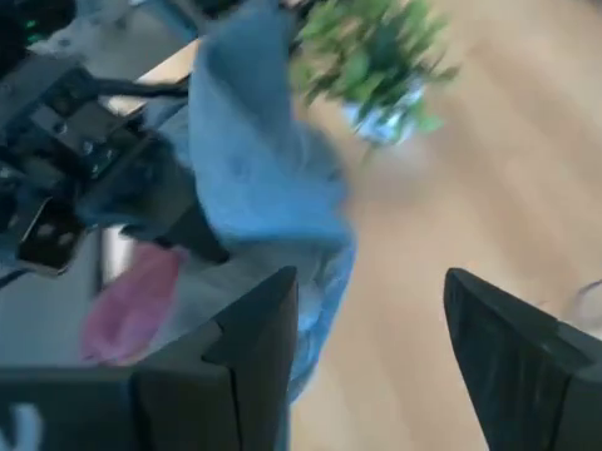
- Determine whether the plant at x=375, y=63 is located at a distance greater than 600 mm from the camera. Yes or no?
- no
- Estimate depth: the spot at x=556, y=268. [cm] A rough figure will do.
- Around 34 cm.
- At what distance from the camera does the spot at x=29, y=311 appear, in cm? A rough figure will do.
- Approximately 206 cm.
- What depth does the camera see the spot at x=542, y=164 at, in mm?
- About 379 mm from the camera.
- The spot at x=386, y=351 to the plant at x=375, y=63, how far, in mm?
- It comes to 276 mm.
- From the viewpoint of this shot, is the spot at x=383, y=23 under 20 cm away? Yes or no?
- no
